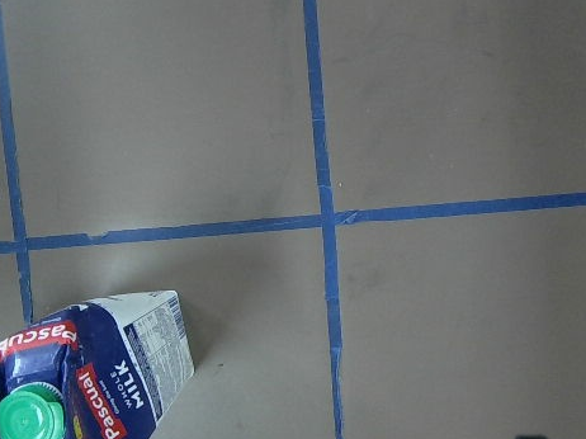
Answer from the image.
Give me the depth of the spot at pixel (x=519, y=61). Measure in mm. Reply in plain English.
Looking through the camera, the spot at pixel (x=519, y=61) is about 439 mm away.
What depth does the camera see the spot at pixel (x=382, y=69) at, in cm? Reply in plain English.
The range from the camera to the spot at pixel (x=382, y=69) is 44.2 cm.
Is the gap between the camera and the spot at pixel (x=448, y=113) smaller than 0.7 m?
Yes
